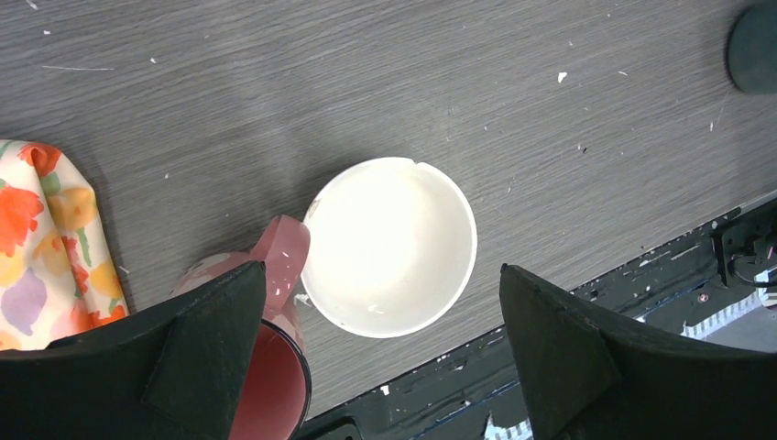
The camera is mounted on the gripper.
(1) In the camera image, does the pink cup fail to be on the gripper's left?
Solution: no
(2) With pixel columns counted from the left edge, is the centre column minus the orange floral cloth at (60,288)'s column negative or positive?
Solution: positive
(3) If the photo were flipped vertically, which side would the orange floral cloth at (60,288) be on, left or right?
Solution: left
